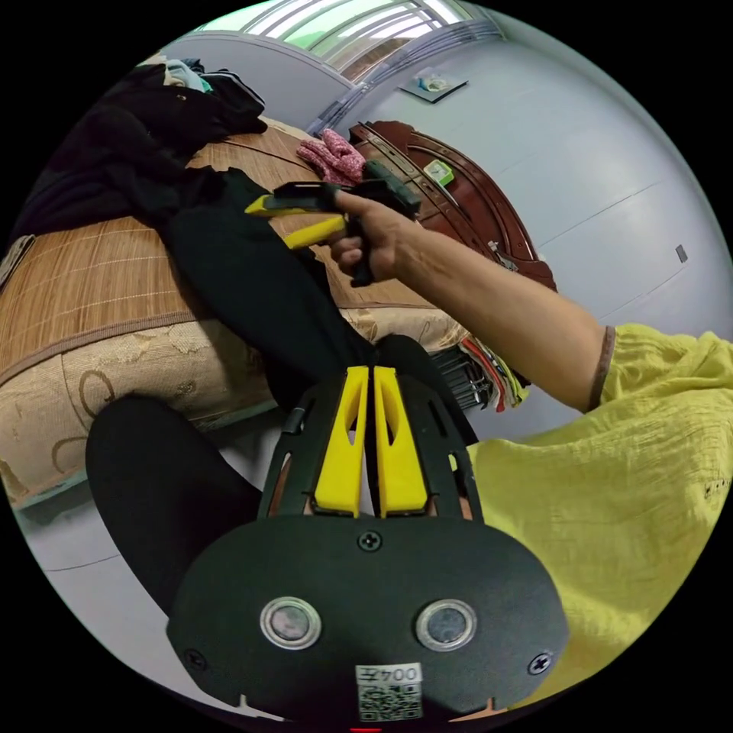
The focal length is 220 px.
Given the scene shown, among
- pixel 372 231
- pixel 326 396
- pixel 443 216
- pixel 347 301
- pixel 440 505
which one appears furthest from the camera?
pixel 443 216

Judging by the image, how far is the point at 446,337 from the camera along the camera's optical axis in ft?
2.78

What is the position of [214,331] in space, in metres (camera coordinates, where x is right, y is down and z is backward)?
(-0.177, -0.047, -0.209)

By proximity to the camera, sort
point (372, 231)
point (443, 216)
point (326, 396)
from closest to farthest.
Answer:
point (326, 396), point (372, 231), point (443, 216)

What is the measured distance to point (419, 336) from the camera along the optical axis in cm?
66.1

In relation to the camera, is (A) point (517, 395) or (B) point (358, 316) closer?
(B) point (358, 316)

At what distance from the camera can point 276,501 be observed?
0.200 ft

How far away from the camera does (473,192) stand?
0.93m

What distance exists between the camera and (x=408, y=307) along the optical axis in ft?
1.89

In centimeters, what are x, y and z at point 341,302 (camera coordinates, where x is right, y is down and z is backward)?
(-5.1, -13.1, -38.9)

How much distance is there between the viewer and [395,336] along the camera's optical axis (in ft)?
1.51

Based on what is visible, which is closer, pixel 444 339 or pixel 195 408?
pixel 195 408

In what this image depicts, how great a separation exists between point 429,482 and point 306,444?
4.6 cm

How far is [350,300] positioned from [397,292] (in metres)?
0.21

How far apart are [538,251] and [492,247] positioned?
29.7 cm

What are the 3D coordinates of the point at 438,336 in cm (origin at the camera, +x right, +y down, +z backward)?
(27.0, -14.0, -80.1)

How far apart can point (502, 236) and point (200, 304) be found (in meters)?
1.41

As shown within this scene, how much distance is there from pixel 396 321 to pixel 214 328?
40.2 cm

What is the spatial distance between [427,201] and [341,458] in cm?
143.8

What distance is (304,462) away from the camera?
0.07m

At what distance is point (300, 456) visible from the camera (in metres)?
0.07

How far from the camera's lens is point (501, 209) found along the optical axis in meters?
0.88

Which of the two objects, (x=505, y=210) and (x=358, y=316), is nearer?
(x=358, y=316)
